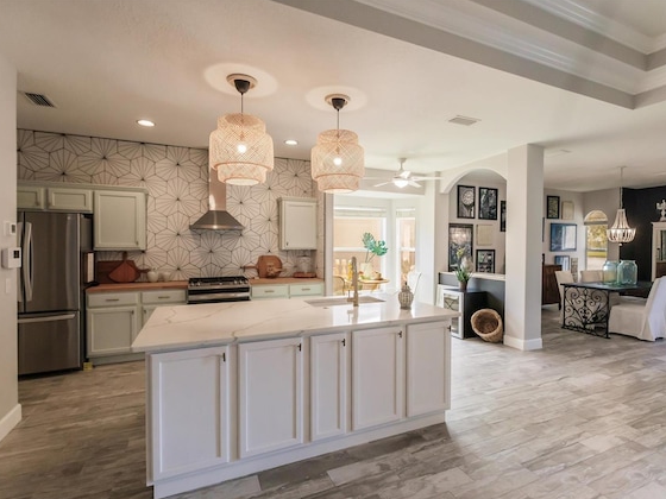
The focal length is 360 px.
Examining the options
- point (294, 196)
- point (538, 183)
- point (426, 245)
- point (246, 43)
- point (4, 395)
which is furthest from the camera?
point (426, 245)

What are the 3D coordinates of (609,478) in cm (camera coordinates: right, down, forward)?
(163, 135, 202)

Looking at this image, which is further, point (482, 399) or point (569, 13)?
point (482, 399)

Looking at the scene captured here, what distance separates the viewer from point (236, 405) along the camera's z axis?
2.08 metres

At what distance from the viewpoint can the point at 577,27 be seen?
8.23ft

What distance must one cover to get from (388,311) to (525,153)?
10.1ft

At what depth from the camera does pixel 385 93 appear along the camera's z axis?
2892 mm

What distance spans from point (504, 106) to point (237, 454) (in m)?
3.39

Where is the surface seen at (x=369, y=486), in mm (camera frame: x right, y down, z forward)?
(208, 1342, 2006)

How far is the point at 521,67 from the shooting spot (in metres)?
2.53

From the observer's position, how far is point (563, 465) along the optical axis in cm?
215

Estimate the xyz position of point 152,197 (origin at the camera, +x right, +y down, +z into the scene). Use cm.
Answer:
(-230, -66, 467)

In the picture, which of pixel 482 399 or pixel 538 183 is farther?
pixel 538 183

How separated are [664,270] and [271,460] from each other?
27.3 feet

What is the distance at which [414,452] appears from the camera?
2.33m

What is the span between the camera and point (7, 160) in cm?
267

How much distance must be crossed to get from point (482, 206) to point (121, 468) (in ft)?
22.0

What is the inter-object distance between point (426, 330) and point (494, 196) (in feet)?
18.0

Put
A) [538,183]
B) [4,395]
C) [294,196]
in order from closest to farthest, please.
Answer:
[4,395], [538,183], [294,196]

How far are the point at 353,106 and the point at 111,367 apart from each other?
12.3 feet

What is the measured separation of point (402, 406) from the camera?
98.8 inches

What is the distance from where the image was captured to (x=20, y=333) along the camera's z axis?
3558 mm

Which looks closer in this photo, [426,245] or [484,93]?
[484,93]
